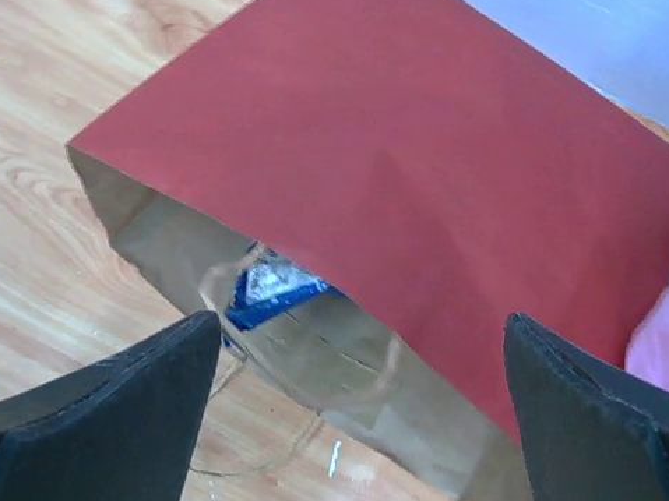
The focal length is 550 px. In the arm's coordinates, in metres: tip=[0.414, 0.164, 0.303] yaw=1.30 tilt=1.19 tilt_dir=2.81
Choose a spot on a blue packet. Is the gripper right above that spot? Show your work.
Blue packet: at (277, 285)
Spot straight below the gripper: (319, 393)
Gap right in the image: about -0.031 m
Gap up in the image: about 0.053 m
Image right, in the arm's axes = (cos(yaw), sin(yaw)) = (cos(1.30), sin(1.30)) = (0.267, 0.964)
Image up, in the arm's axes = (-sin(yaw), cos(yaw)) = (-0.964, 0.267)
Move = gap right * image right + gap up * image up = -0.031 * (0.267, 0.964) + 0.053 * (-0.964, 0.267) = (-0.059, -0.016) m
Goal = tip + move = (0.414, 0.164) + (-0.059, -0.016) = (0.355, 0.148) m
Length of the move = sqrt((-0.059)^2 + (-0.016)^2) = 0.061 m
Lined up (within 0.02 m)? 0.061 >= 0.02, so no
